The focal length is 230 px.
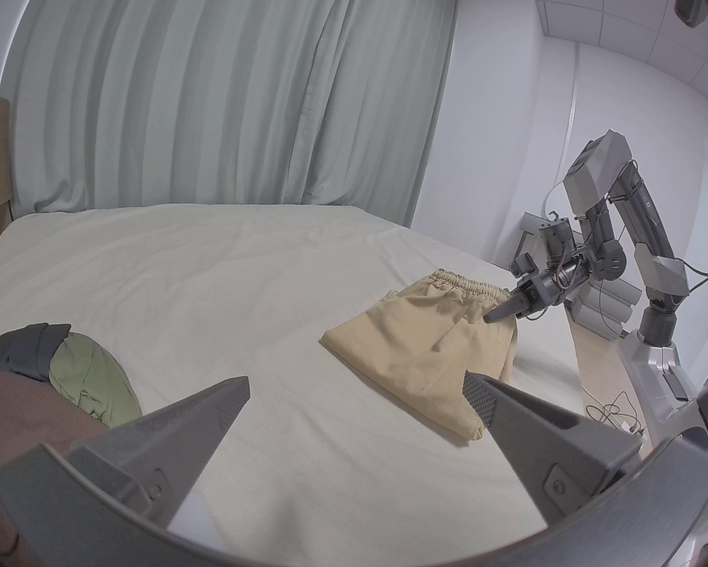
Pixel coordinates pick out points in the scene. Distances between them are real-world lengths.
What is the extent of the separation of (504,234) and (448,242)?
0.651m

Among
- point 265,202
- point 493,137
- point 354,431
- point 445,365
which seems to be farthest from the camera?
point 493,137

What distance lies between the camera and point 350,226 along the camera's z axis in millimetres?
1057

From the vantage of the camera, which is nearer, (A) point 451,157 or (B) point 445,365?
(B) point 445,365

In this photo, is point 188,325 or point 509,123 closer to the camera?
point 188,325

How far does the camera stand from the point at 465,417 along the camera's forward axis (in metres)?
0.238

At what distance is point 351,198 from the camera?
1628mm

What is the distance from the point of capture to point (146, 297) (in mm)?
312

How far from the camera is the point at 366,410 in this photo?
0.266 metres

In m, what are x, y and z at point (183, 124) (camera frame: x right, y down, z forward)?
(-0.745, -0.675, 0.704)

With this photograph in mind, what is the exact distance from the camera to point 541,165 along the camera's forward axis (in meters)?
1.759

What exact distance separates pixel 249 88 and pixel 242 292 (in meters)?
1.035

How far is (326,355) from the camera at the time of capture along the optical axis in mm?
332

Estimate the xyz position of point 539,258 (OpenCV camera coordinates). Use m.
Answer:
(1.911, -0.225, 1.954)

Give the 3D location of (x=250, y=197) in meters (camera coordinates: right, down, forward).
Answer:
(-0.573, -0.465, 1.138)

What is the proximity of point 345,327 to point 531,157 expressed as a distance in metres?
2.677

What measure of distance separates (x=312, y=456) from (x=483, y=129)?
248.2 centimetres

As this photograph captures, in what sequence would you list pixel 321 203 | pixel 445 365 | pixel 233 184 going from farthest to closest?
1. pixel 321 203
2. pixel 233 184
3. pixel 445 365

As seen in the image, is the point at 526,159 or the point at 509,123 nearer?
the point at 509,123

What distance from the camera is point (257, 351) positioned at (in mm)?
303

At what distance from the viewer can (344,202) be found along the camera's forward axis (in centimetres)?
159.9

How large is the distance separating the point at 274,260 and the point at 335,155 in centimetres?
107.3

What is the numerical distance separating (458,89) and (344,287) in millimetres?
2317
